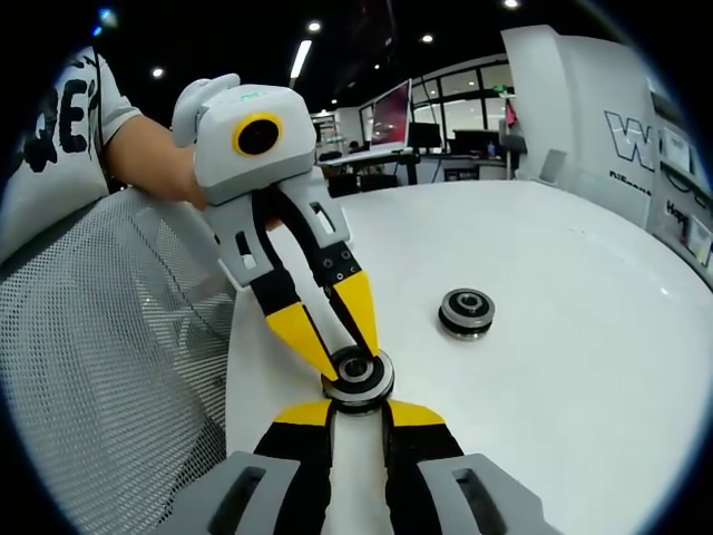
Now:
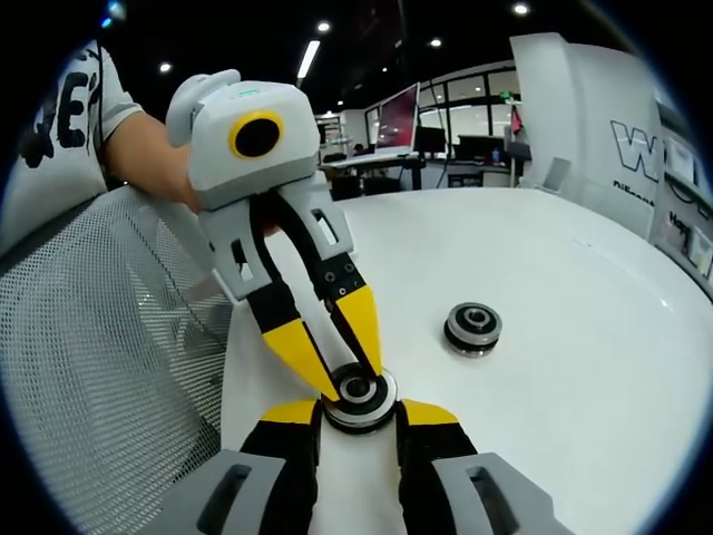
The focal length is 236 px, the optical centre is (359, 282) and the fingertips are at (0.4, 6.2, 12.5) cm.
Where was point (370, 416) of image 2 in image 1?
[366, 395]
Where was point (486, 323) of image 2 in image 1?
[478, 307]
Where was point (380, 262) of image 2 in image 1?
[377, 253]
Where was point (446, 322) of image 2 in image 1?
[440, 307]
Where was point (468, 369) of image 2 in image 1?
[462, 352]
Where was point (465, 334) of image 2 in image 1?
[458, 318]
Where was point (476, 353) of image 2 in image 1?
[470, 336]
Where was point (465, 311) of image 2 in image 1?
[458, 296]
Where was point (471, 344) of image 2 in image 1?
[465, 327]
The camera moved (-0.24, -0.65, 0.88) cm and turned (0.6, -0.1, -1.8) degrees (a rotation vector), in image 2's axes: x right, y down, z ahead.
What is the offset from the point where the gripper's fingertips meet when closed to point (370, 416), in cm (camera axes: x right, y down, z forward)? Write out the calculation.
Match in image 1: (366, 395)
Lens distortion: too large to triangulate
Depth by eye ≈ 10.4 cm
Right of the camera ≈ 0.5 cm
Down from the camera ≈ 6.6 cm
From the fingertips = (right, down, depth) − fingertips = (0.5, 6.6, 10.4) − (0.4, 6.2, 12.5) = (0.1, 0.4, -2.1) cm
Would the fingertips close on that exact spot? yes
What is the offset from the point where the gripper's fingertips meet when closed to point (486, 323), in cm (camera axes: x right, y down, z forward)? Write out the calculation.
Match in image 1: (478, 307)
Lens distortion: too large to triangulate
Depth by eye ≈ 14.4 cm
Right of the camera ≈ 8.8 cm
Down from the camera ≈ 2.8 cm
From the fingertips = (right, down, depth) − fingertips = (8.8, 2.8, 14.4) − (0.4, 6.2, 12.5) = (8.4, -3.4, 1.9) cm
Would the fingertips close on that exact spot? no
